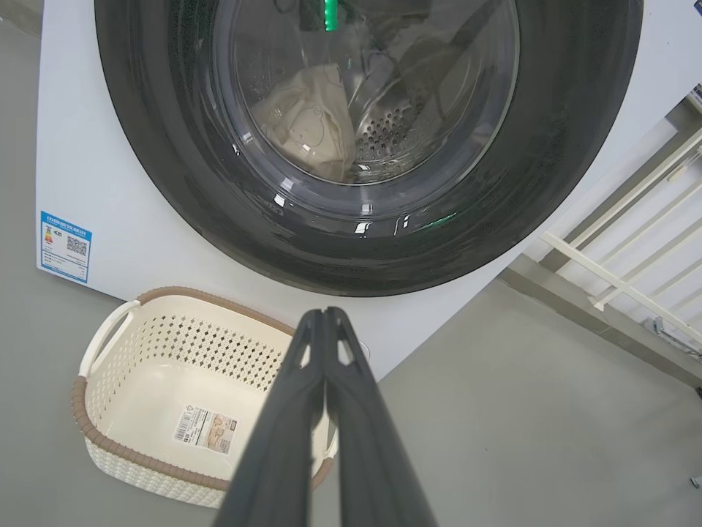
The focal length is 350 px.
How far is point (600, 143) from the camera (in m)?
0.316
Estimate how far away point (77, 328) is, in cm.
48.4
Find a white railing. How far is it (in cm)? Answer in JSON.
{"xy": [694, 226], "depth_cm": 135.5}
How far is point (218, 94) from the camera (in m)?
0.351
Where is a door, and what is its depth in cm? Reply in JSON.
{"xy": [379, 241], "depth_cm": 41.1}
